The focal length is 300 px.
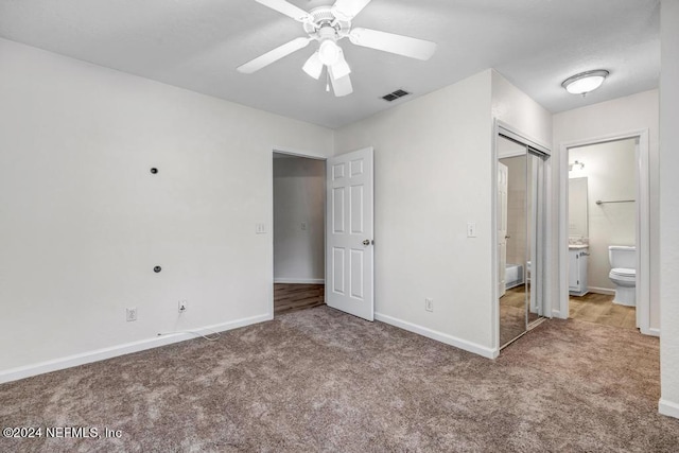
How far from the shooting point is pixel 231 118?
3178 mm

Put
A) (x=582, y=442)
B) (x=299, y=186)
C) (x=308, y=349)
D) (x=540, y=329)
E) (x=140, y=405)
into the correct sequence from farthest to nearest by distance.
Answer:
(x=299, y=186) > (x=540, y=329) > (x=308, y=349) > (x=140, y=405) > (x=582, y=442)

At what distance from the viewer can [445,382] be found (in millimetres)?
2119

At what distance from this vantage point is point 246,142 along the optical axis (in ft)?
10.8

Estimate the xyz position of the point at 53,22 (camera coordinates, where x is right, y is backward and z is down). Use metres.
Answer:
(-1.84, -1.93, -1.31)

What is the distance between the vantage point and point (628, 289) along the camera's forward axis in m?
3.95

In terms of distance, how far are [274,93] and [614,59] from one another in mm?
2852

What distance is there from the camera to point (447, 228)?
2795mm

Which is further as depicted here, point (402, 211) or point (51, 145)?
point (402, 211)

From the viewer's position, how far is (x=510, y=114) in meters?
2.73

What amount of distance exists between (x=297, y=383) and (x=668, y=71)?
115 inches

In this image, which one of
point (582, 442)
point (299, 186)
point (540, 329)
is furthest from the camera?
point (299, 186)

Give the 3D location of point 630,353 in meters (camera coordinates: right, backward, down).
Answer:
(2.48, -2.55, 1.08)

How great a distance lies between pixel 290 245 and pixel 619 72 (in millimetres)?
5056

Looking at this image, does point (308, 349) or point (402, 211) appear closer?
point (308, 349)

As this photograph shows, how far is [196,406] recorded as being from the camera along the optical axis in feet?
6.08

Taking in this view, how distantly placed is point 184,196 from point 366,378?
2.29m

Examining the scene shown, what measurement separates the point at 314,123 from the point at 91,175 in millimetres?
2386

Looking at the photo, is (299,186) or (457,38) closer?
(457,38)

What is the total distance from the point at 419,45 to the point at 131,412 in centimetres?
266

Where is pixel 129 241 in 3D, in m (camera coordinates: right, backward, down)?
(-1.81, -2.59, 0.13)

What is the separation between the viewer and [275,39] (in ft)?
6.84

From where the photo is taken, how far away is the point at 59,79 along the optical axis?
2297 millimetres
